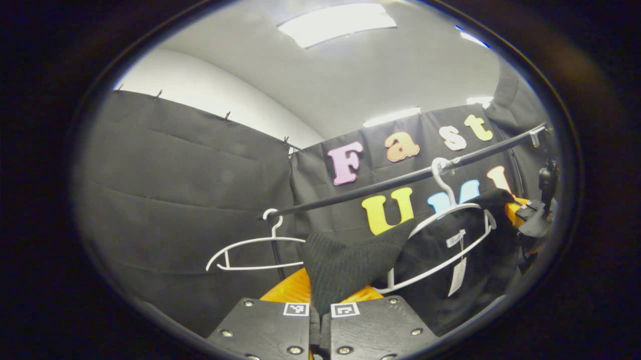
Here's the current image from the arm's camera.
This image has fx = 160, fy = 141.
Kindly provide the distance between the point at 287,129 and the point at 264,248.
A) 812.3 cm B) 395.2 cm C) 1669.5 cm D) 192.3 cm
D) 192.3 cm
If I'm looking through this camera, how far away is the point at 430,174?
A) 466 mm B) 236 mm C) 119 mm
B) 236 mm
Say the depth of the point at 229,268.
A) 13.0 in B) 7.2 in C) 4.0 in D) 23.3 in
A) 13.0 in
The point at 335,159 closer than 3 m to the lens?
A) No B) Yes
B) Yes
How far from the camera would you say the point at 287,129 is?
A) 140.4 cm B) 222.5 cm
B) 222.5 cm
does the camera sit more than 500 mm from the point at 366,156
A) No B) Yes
B) Yes
